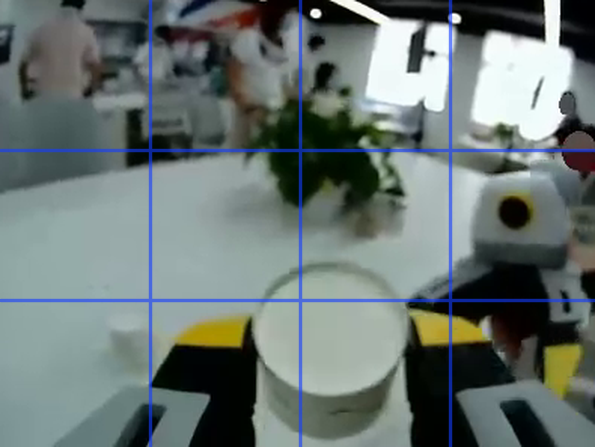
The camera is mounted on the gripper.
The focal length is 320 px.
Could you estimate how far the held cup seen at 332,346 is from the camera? Close to 3.8 in.
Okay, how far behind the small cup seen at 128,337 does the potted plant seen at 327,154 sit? By about 14.8 in.
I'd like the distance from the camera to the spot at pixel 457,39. The depth is 162.6 in.
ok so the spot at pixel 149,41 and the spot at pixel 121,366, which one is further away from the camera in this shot Probably the spot at pixel 149,41.
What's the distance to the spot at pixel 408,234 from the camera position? Its depth is about 33.9 in.
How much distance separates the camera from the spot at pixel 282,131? 29.4 in, roughly.
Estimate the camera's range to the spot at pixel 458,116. I'd estimate 176.4 in.
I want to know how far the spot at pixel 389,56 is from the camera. 188.6 in, roughly.
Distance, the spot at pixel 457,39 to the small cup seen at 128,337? I get 222.1 in.
